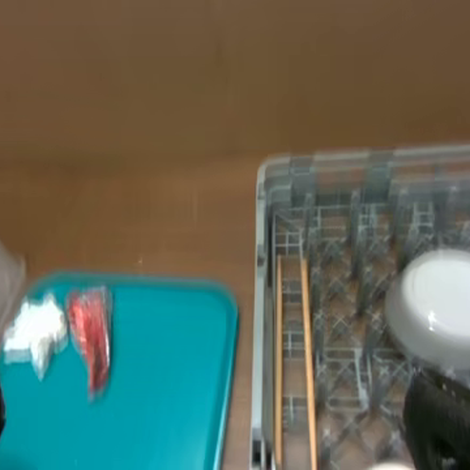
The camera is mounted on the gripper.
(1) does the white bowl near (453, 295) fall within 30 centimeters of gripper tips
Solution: No
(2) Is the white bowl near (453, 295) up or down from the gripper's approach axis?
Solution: Down
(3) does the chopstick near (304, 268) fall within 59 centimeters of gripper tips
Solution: Yes
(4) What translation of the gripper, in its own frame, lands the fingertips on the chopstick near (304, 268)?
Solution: Right: 12.4 centimeters, down: 18.3 centimeters and forward: 38.4 centimeters
